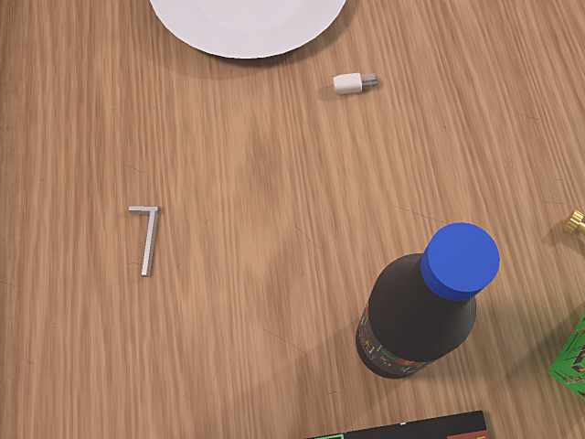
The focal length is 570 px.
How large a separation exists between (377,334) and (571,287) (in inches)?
8.79

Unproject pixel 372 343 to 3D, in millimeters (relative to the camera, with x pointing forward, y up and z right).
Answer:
(356, -79, 51)

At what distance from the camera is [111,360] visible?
451 mm

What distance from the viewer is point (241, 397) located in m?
0.44

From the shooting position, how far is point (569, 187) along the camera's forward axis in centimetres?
48.6

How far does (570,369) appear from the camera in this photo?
1.294 ft

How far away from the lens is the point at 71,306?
468 mm

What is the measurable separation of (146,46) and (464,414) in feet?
1.43

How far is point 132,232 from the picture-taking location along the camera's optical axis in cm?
48.8

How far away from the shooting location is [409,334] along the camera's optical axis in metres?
0.29

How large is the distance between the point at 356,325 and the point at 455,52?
0.28 metres

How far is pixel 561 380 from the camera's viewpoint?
423 millimetres

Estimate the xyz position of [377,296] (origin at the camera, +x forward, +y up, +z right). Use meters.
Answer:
(0.313, -0.043, 0.047)

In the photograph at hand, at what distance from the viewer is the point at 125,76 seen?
0.54 m

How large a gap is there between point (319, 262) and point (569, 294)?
0.21 meters

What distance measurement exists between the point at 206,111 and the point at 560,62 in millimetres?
342

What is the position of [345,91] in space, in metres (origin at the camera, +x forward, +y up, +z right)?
(0.522, 0.118, 0.049)
